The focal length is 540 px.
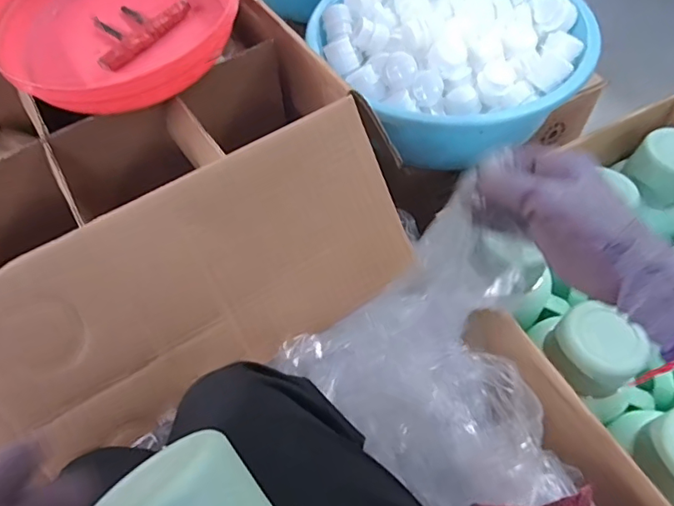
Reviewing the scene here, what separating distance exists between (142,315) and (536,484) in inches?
13.61

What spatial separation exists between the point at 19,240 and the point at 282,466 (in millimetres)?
372

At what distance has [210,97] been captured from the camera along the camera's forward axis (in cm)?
49.8

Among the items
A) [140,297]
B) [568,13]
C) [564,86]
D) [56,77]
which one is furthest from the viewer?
[568,13]

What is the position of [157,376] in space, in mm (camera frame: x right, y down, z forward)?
(-144, 98, 429)

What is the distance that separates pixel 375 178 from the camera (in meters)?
0.477

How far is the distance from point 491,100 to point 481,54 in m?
0.059

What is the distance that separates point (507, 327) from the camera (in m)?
0.556

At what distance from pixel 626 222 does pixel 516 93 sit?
0.373 m

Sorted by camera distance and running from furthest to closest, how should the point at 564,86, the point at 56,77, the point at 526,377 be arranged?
the point at 564,86 → the point at 526,377 → the point at 56,77

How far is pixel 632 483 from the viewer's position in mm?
482

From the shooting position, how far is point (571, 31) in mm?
684

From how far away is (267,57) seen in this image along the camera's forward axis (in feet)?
1.685

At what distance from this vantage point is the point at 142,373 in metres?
0.423

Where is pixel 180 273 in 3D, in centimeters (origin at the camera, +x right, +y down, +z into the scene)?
(-12.5, 1.6, 42.5)

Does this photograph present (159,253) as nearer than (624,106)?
Yes

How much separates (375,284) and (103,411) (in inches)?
9.75

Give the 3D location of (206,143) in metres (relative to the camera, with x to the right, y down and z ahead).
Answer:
(-0.110, -0.092, 0.445)

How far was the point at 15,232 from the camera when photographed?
1.696 feet

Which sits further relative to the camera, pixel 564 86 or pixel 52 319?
pixel 564 86

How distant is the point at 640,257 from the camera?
31.5cm

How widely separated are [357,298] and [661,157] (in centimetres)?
46.7
